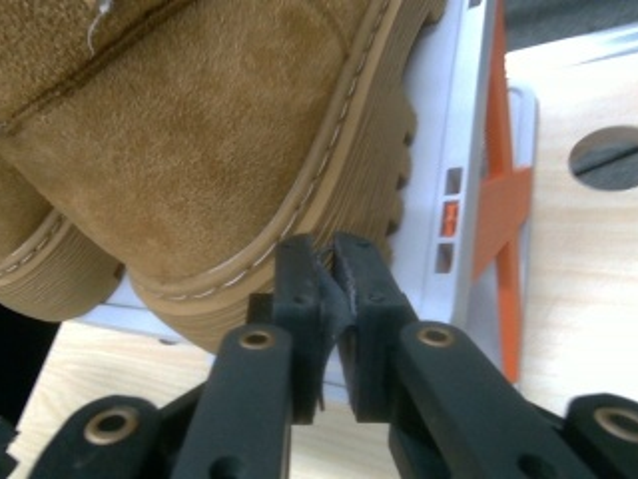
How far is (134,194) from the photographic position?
123 millimetres

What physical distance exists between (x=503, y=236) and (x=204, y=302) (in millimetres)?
148

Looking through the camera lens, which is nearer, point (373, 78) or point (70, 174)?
point (70, 174)

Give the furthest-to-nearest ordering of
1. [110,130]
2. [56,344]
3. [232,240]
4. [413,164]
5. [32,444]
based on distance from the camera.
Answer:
1. [56,344]
2. [32,444]
3. [413,164]
4. [232,240]
5. [110,130]

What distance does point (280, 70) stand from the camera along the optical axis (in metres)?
0.120

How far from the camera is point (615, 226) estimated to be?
0.277 m

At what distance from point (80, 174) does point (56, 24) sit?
0.040 m

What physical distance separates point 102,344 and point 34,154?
0.426 m

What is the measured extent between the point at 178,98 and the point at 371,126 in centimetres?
6.1

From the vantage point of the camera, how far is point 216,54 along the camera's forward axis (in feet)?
0.360

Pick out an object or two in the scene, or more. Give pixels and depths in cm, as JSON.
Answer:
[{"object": "boot", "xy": [190, 168], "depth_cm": 12.1}]

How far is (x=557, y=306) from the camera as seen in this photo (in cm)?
27.4

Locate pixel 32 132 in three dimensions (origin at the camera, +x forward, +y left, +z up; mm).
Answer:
(107, 75, 28)

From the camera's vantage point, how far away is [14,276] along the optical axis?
195 millimetres

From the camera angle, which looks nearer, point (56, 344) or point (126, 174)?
point (126, 174)

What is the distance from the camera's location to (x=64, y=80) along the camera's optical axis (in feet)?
0.326

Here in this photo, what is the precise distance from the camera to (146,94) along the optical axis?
0.353 feet

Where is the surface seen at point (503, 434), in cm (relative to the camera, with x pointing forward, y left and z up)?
(5.3, -2.2, -2.3)
